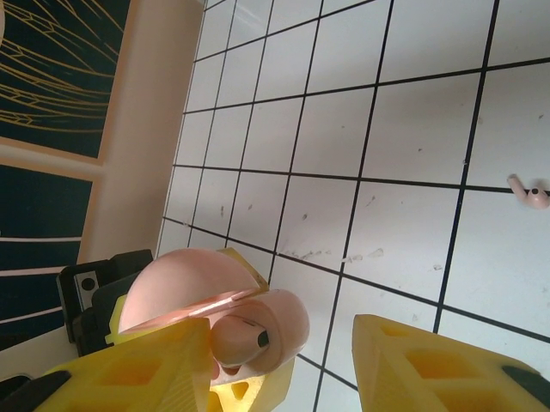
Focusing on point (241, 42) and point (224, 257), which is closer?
point (224, 257)

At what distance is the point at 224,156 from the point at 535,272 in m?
0.410

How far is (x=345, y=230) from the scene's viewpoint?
35.4cm

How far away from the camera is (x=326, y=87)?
1.311 ft

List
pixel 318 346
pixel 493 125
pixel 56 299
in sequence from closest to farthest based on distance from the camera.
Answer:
pixel 493 125, pixel 318 346, pixel 56 299

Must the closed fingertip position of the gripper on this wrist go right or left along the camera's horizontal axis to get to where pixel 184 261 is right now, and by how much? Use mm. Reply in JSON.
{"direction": "left", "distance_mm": 26}

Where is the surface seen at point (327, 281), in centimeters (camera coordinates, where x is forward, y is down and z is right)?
(36.1, 7.7, 5.6)

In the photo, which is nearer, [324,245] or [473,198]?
[473,198]

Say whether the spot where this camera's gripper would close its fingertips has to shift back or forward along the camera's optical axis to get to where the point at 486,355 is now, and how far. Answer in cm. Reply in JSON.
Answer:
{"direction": "back", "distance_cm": 2.8}

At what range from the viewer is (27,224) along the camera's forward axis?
560 millimetres

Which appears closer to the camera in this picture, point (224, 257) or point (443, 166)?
point (224, 257)

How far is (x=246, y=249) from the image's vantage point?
460mm

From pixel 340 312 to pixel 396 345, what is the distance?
28.8 centimetres

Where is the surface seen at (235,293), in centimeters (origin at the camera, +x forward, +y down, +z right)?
(8.9, 2.2, -1.0)

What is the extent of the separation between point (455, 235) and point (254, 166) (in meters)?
0.275

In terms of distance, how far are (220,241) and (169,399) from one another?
1.468 feet

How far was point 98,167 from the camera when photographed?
62.4 centimetres

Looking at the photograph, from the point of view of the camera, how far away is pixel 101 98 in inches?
24.14

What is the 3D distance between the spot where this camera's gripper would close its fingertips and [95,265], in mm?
116

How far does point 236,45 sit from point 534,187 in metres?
0.466

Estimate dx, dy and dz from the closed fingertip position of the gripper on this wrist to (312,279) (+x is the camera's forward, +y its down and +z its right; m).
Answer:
(0.283, 0.043, 0.040)

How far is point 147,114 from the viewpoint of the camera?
0.660 metres

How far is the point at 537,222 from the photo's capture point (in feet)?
0.792

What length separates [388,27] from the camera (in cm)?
35.1

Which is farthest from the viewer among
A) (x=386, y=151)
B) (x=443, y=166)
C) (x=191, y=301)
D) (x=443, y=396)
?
(x=386, y=151)

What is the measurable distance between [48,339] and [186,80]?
59.8 centimetres

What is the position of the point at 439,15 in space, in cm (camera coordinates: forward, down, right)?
(31.4, -18.1, 15.4)
